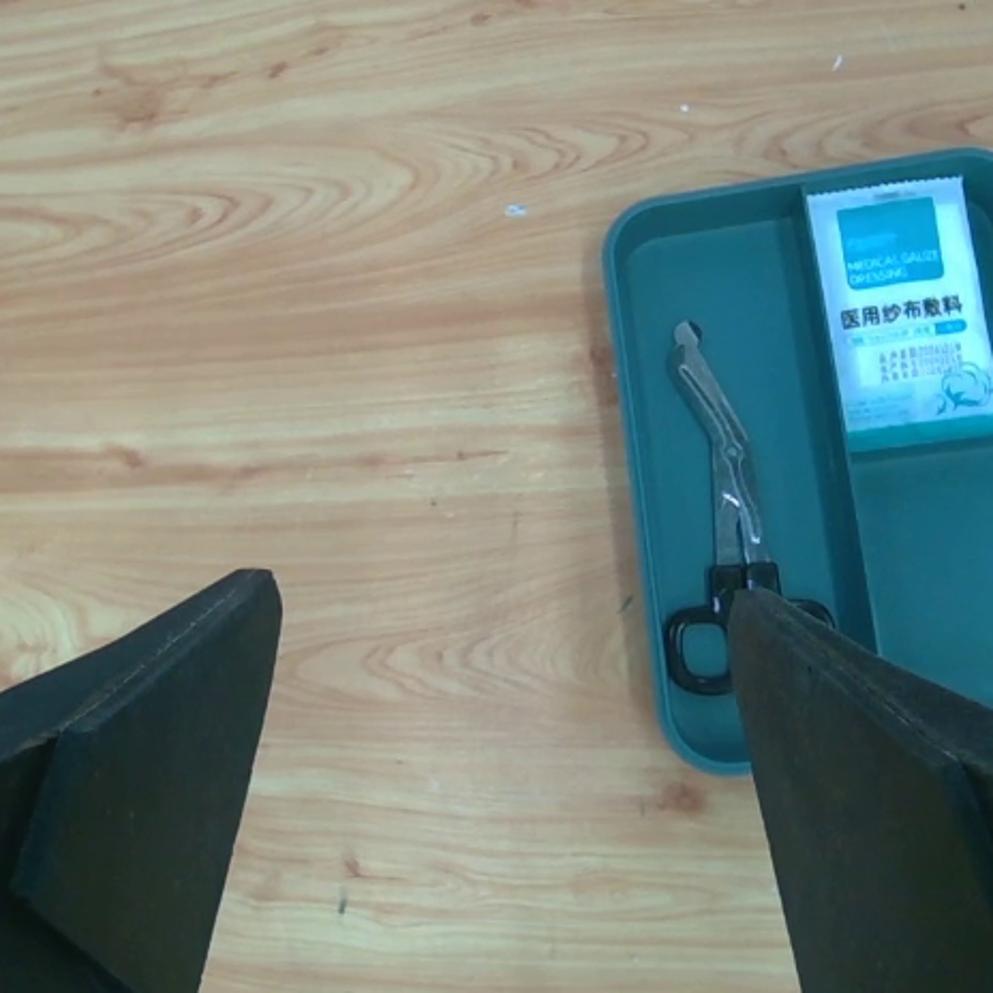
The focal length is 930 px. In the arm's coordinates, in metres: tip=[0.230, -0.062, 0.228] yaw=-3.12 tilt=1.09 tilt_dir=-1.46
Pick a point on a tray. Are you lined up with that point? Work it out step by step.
Tray: pixel (938, 538)
Spot straight below the gripper: (596, 653)
Error right in the image ≈ 0.128 m
Error up in the image ≈ 0.044 m
Image right, in the arm's axes = (cos(yaw), sin(yaw)) = (cos(-3.12), sin(-3.12)) = (-1.000, -0.022)
Image up, in the arm's axes = (-sin(yaw), cos(yaw)) = (0.022, -1.000)
Move = error right × image right + error up × image up = 0.128 × (-1.000, -0.022) + 0.044 × (0.022, -1.000) = (-0.127, -0.047) m
Goal = tip + move = (0.230, -0.062) + (-0.127, -0.047) = (0.103, -0.109) m
Distance to move = √((-0.127)² + (-0.047)²) = 0.135 m
Lined up (within 0.02 m)? 0.135 ≥ 0.02, so no
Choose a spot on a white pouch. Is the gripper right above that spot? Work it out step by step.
White pouch: pixel (893, 238)
Spot straight below the gripper: (596, 653)
Error right in the image ≈ 0.113 m
Error up in the image ≈ 0.156 m
Image right, in the arm's axes = (cos(yaw), sin(yaw)) = (cos(-3.12), sin(-3.12)) = (-1.000, -0.022)
Image up, in the arm's axes = (-sin(yaw), cos(yaw)) = (0.022, -1.000)
Move = error right × image right + error up × image up = 0.113 × (-1.000, -0.022) + 0.156 × (0.022, -1.000) = (-0.110, -0.158) m
Goal = tip + move = (0.230, -0.062) + (-0.110, -0.158) = (0.120, -0.220) m
Distance to move = √((-0.110)² + (-0.158)²) = 0.193 m
Lined up (within 0.02 m)? 0.193 ≥ 0.02, so no
